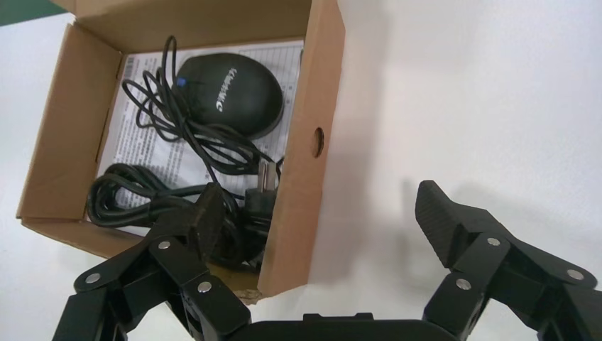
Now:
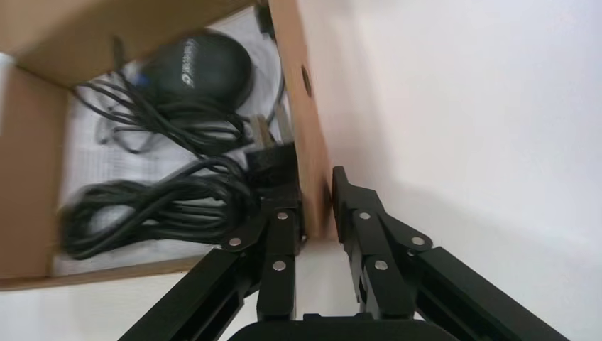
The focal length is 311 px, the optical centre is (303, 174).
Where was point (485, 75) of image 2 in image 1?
[494, 108]
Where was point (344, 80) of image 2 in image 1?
[364, 108]
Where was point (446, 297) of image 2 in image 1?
on the gripper
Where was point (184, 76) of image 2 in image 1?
[218, 103]
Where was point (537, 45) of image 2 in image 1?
[542, 83]
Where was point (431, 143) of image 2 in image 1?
[444, 168]
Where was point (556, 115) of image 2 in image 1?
[559, 147]
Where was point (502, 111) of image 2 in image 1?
[510, 141]
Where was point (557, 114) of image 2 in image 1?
[560, 146]
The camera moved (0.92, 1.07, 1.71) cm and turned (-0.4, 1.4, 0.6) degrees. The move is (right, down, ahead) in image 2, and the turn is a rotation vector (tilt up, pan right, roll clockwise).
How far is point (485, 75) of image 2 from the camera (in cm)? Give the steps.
Same point in image 1: (494, 108)
Lens distortion: small
With the camera's turn undone = (494, 108) rotated by (0.4, -1.4, -0.6) degrees = (483, 105)
Disparity in y = 105 - 75 = 30 px
Pixels from centre = 105 - 174 = -69 px
Depth = (focal length × move down - pixels from centre × move ahead) / disparity = (311 × 1.07 - (-69) × 1.71) / 30 = (332.77 - (-117.99)) / 30 = 450.76 / 30 = 15.0 cm
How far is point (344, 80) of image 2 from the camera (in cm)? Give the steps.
Same point in image 1: (364, 108)
Lens distortion: small
With the camera's turn undone = (364, 108) rotated by (0.4, -1.4, -0.6) degrees = (356, 105)
Disparity in y = 105 - 80 = 25 px
Pixels from centre = 105 - 174 = -69 px
Depth = (focal length × move down - pixels from centre × move ahead) / disparity = (311 × 1.07 - (-69) × 1.71) / 25 = (332.77 - (-117.99)) / 25 = 450.76 / 25 = 18.0 cm
